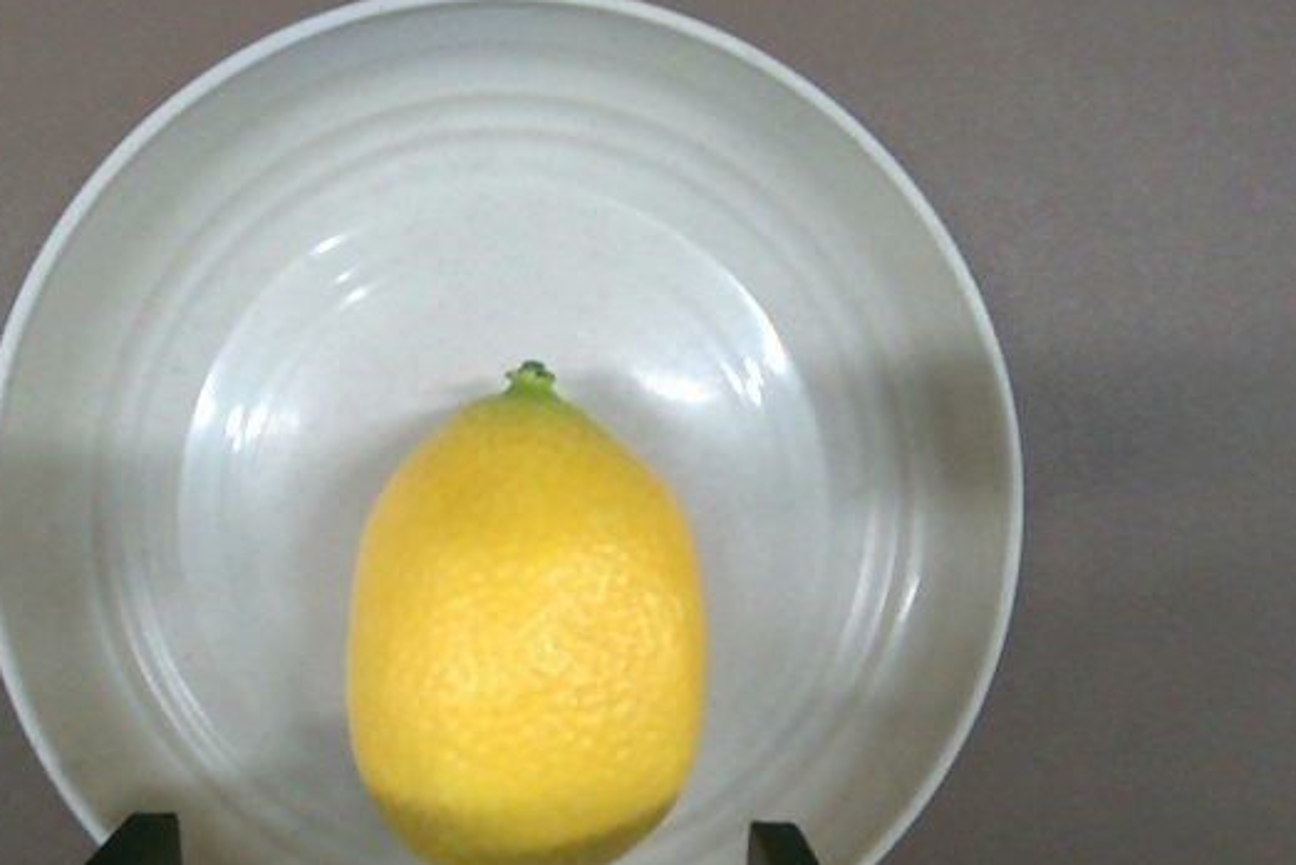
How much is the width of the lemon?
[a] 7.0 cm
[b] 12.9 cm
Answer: [a]
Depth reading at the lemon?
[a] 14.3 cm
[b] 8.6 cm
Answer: [a]
